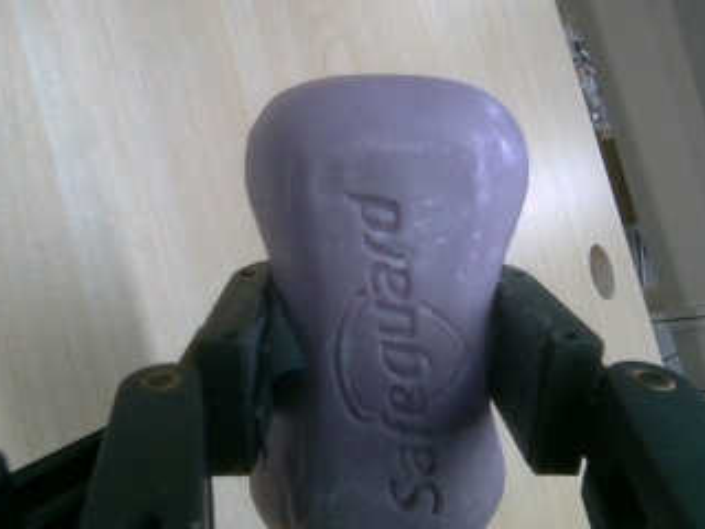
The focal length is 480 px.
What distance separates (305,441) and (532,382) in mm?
35

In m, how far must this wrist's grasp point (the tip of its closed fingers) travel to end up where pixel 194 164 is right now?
0.108

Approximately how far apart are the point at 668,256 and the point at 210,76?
3.953 feet

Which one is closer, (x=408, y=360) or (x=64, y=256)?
(x=408, y=360)

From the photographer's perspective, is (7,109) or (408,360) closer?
(408,360)

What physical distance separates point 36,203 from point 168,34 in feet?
0.287

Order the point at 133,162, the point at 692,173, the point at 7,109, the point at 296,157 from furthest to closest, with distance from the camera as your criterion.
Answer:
the point at 692,173 → the point at 133,162 → the point at 7,109 → the point at 296,157

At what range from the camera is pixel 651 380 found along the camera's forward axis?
0.066 metres

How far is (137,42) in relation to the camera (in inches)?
7.00

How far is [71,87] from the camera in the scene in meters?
0.159

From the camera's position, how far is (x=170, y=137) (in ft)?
0.591

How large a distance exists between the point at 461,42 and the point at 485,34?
4.0cm

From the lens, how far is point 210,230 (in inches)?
7.26

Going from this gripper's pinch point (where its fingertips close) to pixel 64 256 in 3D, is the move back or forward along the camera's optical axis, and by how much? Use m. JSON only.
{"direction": "forward", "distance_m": 0.036}

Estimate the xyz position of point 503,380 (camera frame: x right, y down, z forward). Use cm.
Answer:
(2.5, 1.9, 7.9)

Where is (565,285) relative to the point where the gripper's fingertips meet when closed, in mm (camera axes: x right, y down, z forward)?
(160, 10, 265)

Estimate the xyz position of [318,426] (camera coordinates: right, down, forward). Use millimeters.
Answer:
(-5, 25, 73)

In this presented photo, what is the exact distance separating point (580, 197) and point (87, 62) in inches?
15.54

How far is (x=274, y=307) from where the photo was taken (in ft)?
0.256

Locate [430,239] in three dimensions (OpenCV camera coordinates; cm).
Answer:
(1.1, -0.4, 6.8)

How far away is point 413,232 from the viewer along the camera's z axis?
0.222ft

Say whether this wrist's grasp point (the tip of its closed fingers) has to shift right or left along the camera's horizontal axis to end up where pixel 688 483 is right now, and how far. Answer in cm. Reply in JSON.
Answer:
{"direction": "right", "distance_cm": 2.9}

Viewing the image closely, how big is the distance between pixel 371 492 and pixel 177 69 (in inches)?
6.92

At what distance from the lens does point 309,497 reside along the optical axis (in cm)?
7.4

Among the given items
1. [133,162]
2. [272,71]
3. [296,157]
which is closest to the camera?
[296,157]

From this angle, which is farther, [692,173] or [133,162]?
[692,173]

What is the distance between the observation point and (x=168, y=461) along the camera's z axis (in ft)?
0.164
